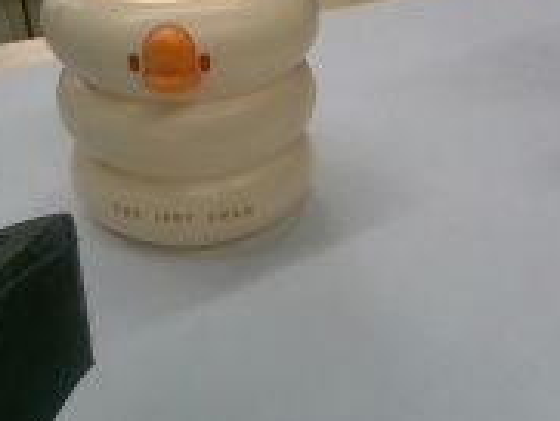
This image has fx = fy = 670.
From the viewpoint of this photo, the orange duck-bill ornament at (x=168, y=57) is 8.6 in away.
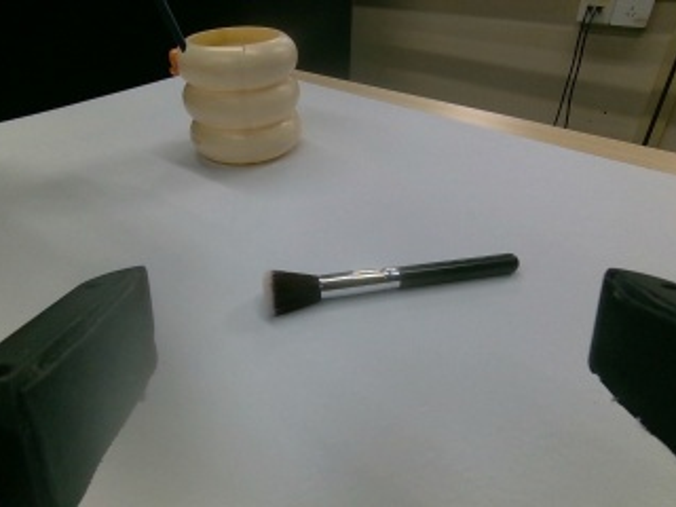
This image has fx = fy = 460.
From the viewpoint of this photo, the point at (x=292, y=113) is 16.0 in away.
